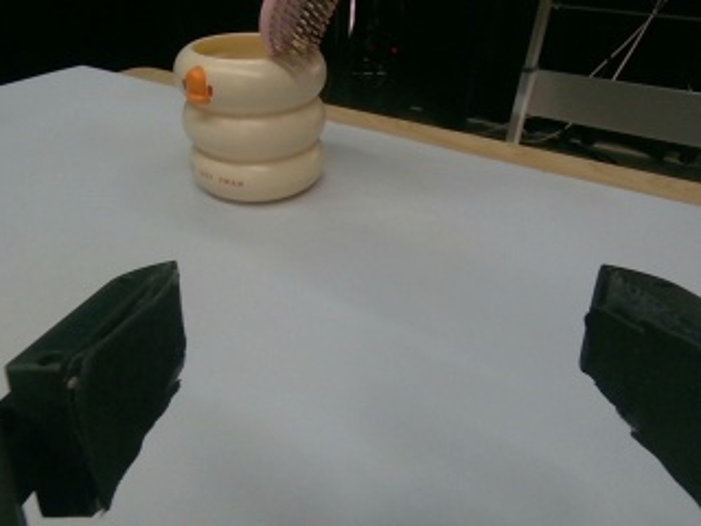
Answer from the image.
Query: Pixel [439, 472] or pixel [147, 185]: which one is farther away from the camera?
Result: pixel [147, 185]
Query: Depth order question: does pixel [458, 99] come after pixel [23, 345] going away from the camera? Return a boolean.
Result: True
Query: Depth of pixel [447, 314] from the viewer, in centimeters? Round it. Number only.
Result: 26
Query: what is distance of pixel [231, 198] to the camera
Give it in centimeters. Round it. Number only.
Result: 34
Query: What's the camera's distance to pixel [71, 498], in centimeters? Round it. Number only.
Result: 6
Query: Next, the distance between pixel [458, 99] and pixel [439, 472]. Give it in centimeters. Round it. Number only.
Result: 170
